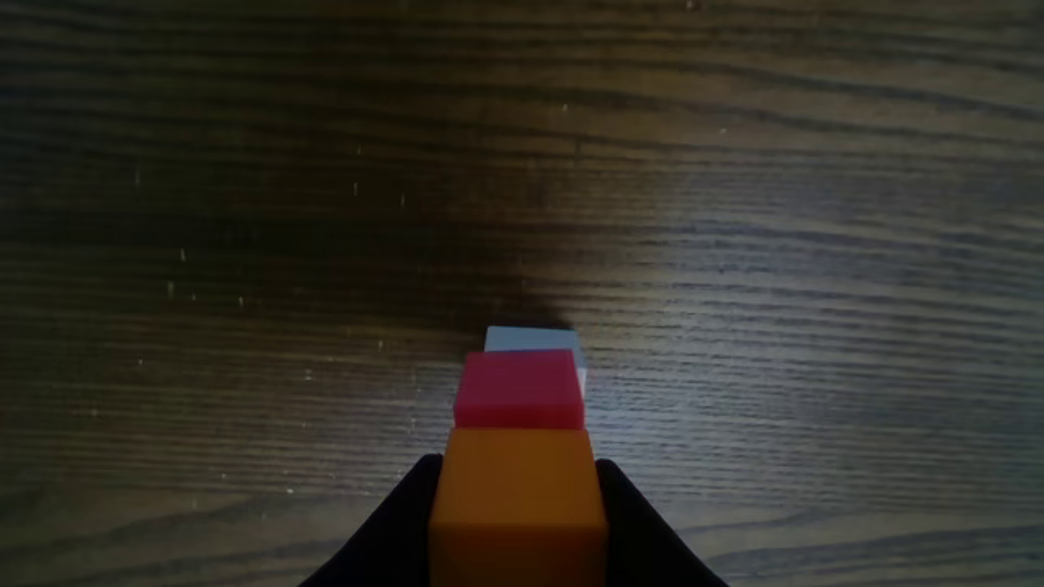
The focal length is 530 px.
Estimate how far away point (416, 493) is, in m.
0.081
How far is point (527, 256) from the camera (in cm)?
14.8
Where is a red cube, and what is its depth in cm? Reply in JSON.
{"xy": [524, 392], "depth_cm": 10.5}
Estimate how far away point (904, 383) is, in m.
0.158
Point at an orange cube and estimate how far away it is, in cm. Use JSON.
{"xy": [519, 488], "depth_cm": 7.9}
